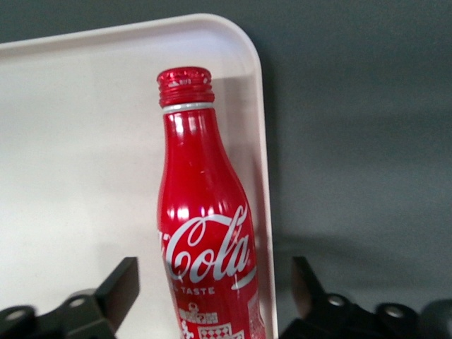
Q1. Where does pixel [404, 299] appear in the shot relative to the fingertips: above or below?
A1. below

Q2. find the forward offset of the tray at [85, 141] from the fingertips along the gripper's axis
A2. 1.6 in

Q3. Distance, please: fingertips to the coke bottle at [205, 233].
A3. 1.2 in

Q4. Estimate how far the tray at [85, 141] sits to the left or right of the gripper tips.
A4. left by 3.5 in

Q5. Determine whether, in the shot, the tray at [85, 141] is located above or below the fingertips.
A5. above

